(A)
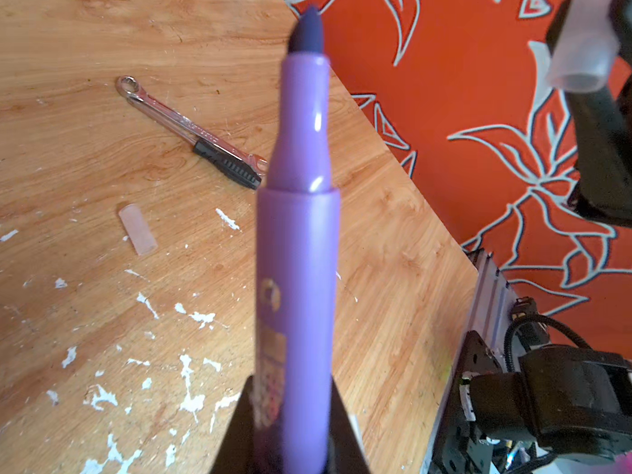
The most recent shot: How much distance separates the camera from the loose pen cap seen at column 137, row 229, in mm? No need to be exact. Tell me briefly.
222 mm or so.

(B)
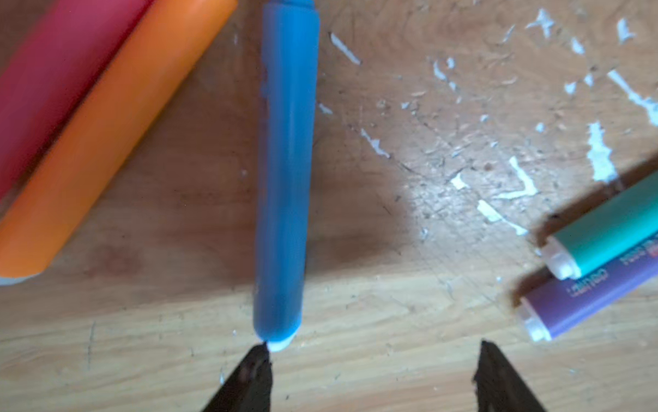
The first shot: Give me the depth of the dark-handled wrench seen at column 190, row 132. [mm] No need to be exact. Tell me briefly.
Depth: 296 mm.

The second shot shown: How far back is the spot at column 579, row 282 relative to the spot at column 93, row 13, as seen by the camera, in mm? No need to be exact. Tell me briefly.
36 mm.

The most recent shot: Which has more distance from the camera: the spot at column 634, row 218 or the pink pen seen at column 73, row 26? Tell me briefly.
The spot at column 634, row 218 sits farther back.

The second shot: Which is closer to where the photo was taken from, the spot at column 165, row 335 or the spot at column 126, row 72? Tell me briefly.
Pretty sure it's the spot at column 126, row 72.

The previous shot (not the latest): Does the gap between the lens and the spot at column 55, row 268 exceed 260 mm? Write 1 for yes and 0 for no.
0

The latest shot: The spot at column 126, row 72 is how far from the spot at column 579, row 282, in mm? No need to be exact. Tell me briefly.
Somewhere around 153 mm.

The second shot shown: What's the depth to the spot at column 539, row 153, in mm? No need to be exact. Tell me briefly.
Roughly 117 mm from the viewpoint.

